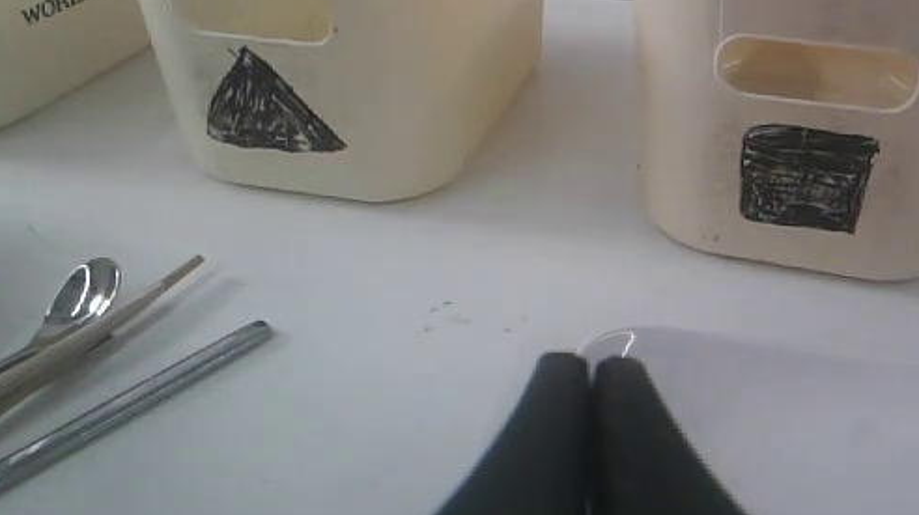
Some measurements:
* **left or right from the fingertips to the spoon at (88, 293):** Left
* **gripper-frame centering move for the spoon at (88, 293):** Left: 216 millimeters / down: 120 millimeters
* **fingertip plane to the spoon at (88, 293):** 265 millimeters
